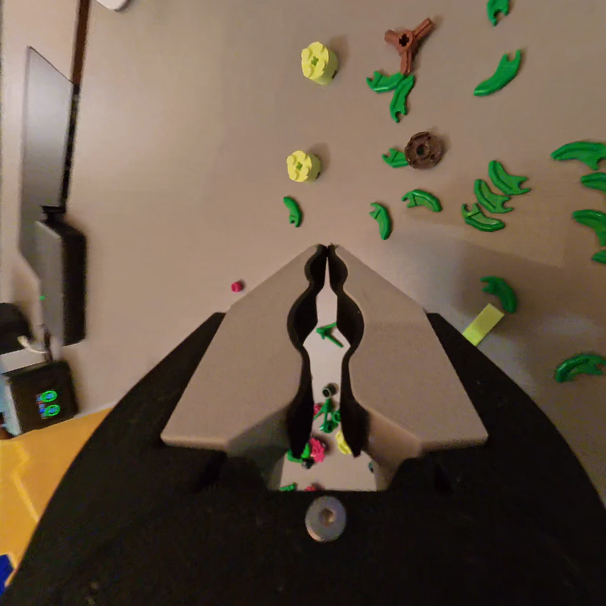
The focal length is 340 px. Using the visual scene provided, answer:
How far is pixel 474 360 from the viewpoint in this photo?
7.9 centimetres

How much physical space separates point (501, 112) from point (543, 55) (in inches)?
0.87

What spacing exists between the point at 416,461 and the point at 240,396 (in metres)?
0.037

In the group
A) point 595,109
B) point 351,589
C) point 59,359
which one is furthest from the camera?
point 59,359

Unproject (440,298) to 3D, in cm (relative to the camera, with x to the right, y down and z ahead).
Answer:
(6.8, -0.3, 15.9)

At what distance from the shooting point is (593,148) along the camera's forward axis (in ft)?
0.364

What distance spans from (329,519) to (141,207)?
0.303 m

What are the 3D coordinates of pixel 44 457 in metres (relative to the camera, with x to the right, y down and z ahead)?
(-0.203, 0.122, 0.300)

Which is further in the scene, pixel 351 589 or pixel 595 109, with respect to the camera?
pixel 595 109

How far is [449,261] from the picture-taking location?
0.153 meters

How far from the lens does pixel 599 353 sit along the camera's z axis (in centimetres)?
12.5

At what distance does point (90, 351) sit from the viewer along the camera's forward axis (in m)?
0.418

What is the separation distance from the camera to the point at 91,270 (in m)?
0.376

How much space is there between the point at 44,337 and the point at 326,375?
457 mm

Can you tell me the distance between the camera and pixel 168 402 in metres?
0.075

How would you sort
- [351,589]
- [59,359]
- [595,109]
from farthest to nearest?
[59,359] → [595,109] → [351,589]

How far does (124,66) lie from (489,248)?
30.3cm

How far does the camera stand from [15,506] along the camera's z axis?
36.2 cm

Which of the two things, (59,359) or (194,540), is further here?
(59,359)

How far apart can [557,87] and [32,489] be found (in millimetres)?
399

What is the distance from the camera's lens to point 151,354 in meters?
0.337

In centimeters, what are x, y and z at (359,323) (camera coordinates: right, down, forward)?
(1.7, 0.6, 9.7)
